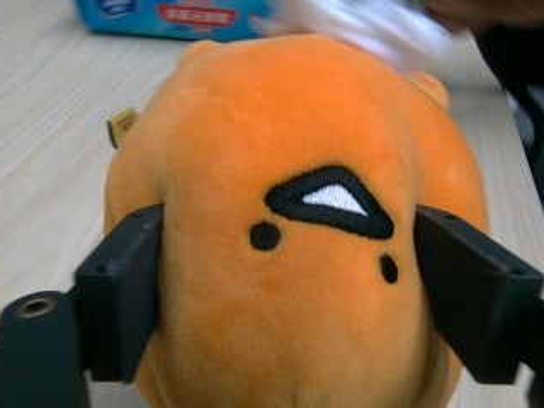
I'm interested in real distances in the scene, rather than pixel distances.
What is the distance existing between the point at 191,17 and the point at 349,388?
289 millimetres

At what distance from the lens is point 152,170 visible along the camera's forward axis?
0.286 feet

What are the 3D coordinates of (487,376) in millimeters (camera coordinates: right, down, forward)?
(40, 33, 71)

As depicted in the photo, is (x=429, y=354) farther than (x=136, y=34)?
No

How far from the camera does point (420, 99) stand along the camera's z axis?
0.099 metres

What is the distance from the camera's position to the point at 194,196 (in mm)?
78

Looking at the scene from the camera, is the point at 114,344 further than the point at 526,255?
No

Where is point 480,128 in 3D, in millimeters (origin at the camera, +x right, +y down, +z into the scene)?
(146, -53, 265)

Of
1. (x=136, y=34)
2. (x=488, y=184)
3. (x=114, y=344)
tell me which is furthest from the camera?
(x=136, y=34)

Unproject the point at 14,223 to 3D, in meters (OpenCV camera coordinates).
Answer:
(-0.124, 0.009, 0.171)

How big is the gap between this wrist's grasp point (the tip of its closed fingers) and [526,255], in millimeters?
150

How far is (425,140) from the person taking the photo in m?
0.096

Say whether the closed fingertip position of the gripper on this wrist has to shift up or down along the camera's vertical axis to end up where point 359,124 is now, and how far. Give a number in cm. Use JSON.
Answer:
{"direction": "up", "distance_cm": 2.5}

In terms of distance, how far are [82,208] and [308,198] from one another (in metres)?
0.146

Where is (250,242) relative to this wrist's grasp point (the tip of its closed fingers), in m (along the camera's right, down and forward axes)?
(-0.009, 0.000, -0.039)

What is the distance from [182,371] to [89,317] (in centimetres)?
2.3

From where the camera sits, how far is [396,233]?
80mm

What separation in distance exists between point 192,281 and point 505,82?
347 mm

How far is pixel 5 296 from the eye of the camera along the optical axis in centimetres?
14.8

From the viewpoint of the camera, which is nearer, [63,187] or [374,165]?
[374,165]

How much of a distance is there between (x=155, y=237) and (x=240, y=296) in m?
0.022

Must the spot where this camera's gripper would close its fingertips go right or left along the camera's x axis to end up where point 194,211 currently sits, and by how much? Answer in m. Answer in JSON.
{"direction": "left", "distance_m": 0.021}

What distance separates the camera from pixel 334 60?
90 mm

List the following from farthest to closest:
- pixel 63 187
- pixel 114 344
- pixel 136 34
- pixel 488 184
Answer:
1. pixel 136 34
2. pixel 488 184
3. pixel 63 187
4. pixel 114 344

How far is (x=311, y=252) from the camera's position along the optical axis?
0.074 m

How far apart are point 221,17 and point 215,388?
28.0 cm

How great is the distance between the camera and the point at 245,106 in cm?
8.2
